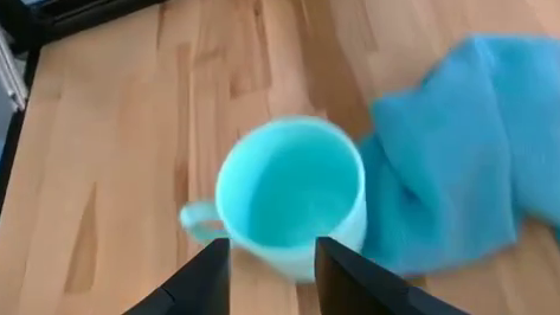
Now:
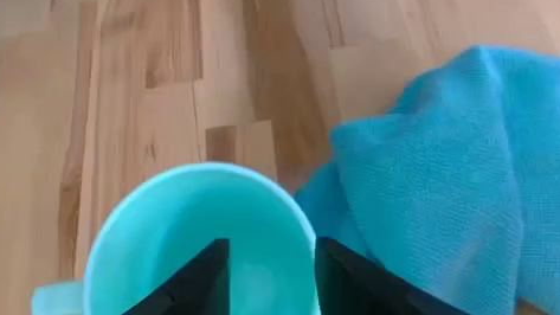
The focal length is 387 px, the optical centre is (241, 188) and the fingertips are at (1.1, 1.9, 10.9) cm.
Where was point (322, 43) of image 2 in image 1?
[360, 51]
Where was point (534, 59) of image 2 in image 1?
[520, 42]
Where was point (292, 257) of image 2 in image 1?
[349, 188]
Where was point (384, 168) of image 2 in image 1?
[410, 126]
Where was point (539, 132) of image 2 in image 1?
[525, 91]
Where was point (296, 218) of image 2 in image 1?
[353, 158]
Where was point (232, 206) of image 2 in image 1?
[306, 152]
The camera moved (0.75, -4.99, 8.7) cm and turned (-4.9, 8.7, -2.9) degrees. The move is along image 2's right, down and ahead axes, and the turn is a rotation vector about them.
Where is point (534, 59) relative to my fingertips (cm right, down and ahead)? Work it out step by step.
In image 1: (520, 42)
Lens distortion: small
With the camera's turn undone = (520, 42) rotated by (4.9, -8.7, 2.9) degrees = (453, 31)
Parallax in x = 453 − 534 = -81 px
Pixels from centre = 453 − 241 = 212 px
Depth = (focal length × move right − pixels from centre × move ahead) ÷ parallax = (387 × 0.75 − 212 × 8.7) ÷ (-81) = (290.25 − 1844.4) ÷ (-81) = -1554.15 ÷ (-81) = 19.2 cm
Right of the camera = (x − centre x) × depth ÷ focal length = (534 − 241) × 19.2 ÷ 387 = 14.5 cm
Down from the camera = (y − centre y) × depth ÷ focal length = (59 − 188) × 19.2 ÷ 387 = -6.4 cm
From the fingertips = (right, down, depth) − fingertips = (14.5, -6.4, 19.2) − (1.1, 1.9, 10.9) = (13.4, -8.3, 8.3) cm
Between the fingers? no
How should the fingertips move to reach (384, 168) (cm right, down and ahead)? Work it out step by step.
In image 1: (410, 126)
Lens distortion: small
With the camera's turn undone = (410, 126) rotated by (4.9, -8.7, 2.9) degrees = (350, 103)
Parallax in y = 103 − 168 = -65 px
Pixels from centre = 103 − 188 = -85 px
Depth = (focal length × move down − pixels from centre × move ahead) ÷ parallax = (387 × (-4.99) − (-85) × 8.7) ÷ (-65) = (-1931.13 − (-739.5)) ÷ (-65) = -1191.63 ÷ (-65) = 18.3 cm
Right of the camera = (x − centre x) × depth ÷ focal length = (384 − 241) × 18.3 ÷ 387 = 6.8 cm
Down from the camera = (y − centre y) × depth ÷ focal length = (168 − 188) × 18.3 ÷ 387 = -0.9 cm
From the fingertips = (right, down, depth) − fingertips = (6.8, -0.9, 18.3) − (1.1, 1.9, 10.9) = (5.7, -2.8, 7.4) cm
Between the fingers? no
